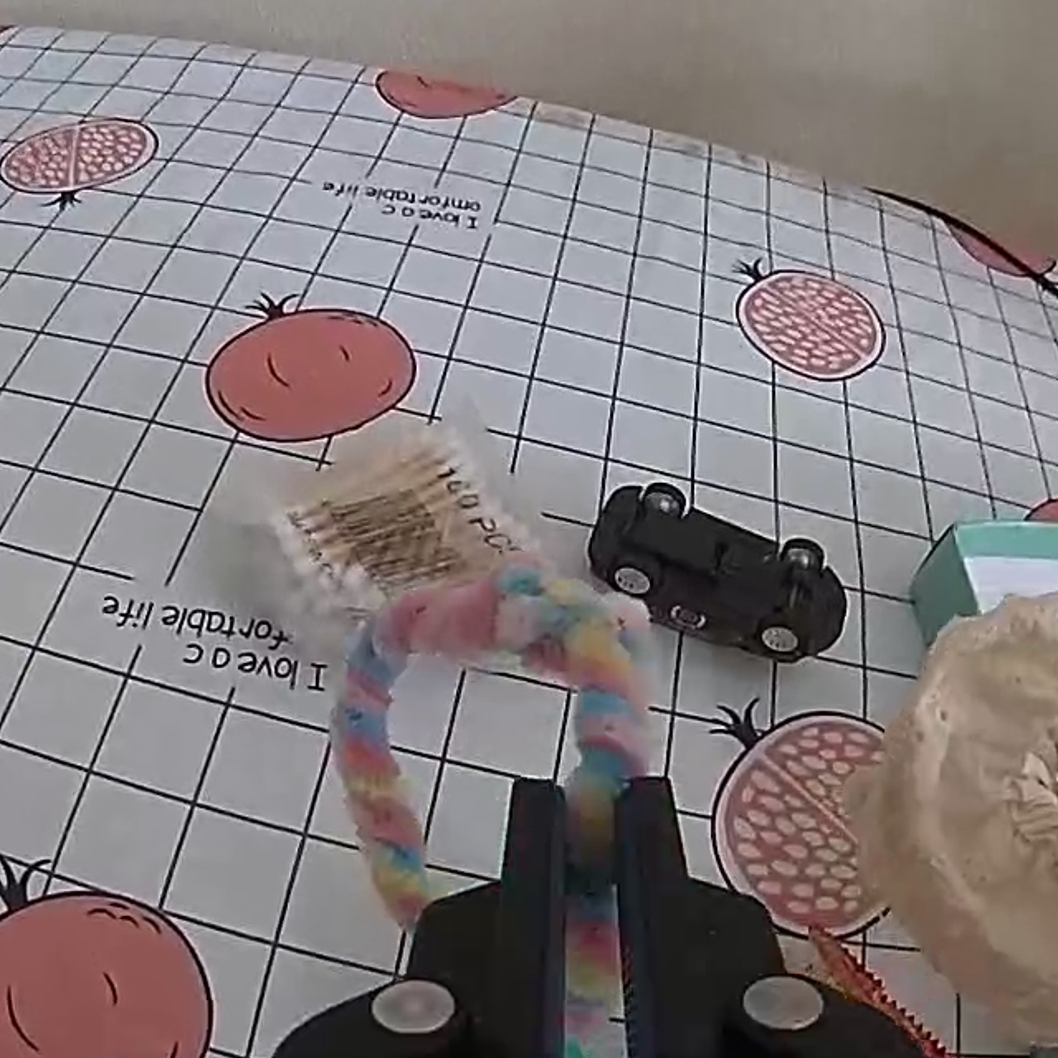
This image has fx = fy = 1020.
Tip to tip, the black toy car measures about 7.5 cm.
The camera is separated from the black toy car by 27.8 cm.
